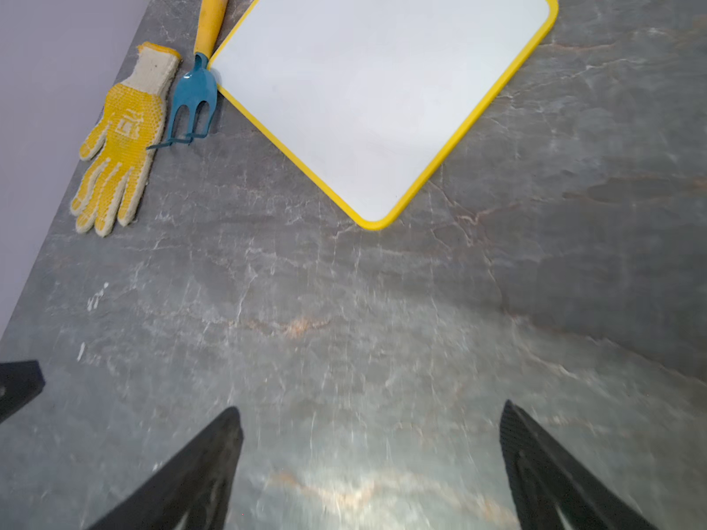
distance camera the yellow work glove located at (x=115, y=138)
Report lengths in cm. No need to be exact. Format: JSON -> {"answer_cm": 38}
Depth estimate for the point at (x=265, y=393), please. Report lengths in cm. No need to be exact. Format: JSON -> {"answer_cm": 23}
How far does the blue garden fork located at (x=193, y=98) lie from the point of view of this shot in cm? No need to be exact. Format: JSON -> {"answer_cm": 34}
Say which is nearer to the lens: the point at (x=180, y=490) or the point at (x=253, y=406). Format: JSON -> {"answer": "point at (x=180, y=490)"}
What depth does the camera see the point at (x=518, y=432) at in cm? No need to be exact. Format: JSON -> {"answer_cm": 9}
